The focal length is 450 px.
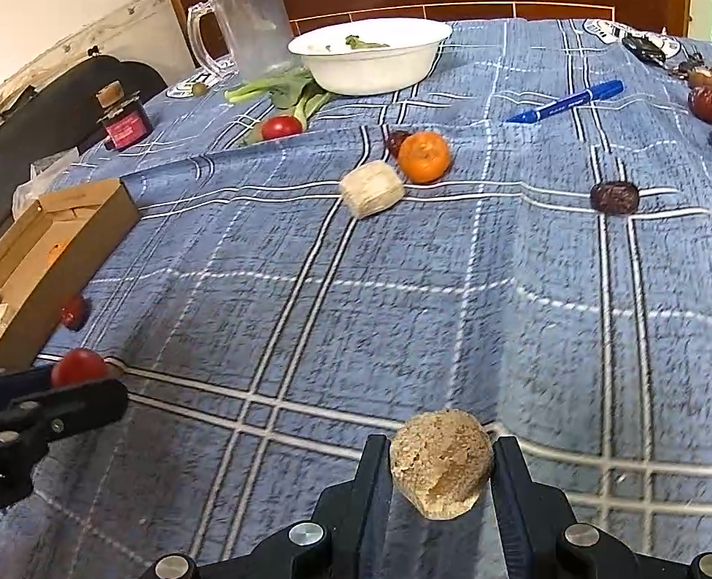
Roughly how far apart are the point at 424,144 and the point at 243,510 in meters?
0.22

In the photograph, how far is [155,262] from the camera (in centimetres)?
29.2

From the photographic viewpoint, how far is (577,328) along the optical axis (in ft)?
0.55

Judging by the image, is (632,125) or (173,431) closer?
(173,431)

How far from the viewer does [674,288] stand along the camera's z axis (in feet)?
0.54

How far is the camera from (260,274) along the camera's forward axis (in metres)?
0.25

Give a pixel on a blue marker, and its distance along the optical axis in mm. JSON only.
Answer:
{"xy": [565, 103], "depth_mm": 302}

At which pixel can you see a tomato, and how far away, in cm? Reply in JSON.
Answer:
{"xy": [281, 127], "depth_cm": 34.1}

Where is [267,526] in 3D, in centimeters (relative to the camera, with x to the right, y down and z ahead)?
(-3.6, 8.5, 14.7)

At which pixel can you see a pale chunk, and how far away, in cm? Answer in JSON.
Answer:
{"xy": [372, 188], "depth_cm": 24.5}

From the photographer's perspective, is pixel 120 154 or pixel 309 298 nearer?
pixel 309 298

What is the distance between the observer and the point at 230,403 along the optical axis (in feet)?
0.63

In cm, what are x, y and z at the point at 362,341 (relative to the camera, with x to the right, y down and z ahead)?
(0.3, 2.3, 19.5)

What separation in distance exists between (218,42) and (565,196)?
64.45 inches

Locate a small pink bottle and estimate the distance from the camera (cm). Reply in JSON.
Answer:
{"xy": [123, 119], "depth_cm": 49.7}

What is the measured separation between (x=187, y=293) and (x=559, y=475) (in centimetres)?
22.0

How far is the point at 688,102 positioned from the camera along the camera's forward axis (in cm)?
27.1

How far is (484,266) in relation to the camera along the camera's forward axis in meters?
0.21

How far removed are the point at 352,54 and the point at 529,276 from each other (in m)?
0.25

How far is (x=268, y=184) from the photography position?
31.9 cm

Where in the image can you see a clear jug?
(246,24)

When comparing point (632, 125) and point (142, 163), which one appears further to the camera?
point (142, 163)

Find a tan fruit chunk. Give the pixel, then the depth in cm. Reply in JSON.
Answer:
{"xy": [441, 471], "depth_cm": 10.3}
